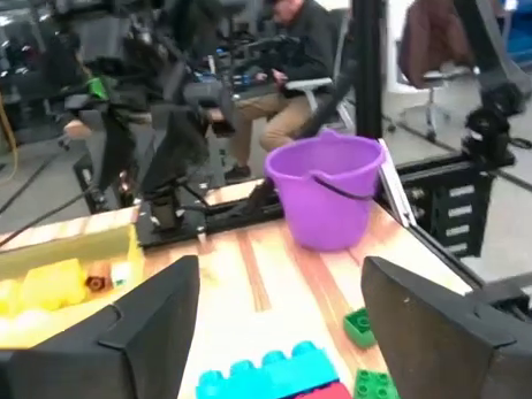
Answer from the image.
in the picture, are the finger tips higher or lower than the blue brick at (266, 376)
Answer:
Higher
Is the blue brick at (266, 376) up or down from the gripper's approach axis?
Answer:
Down
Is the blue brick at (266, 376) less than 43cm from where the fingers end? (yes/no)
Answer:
Yes
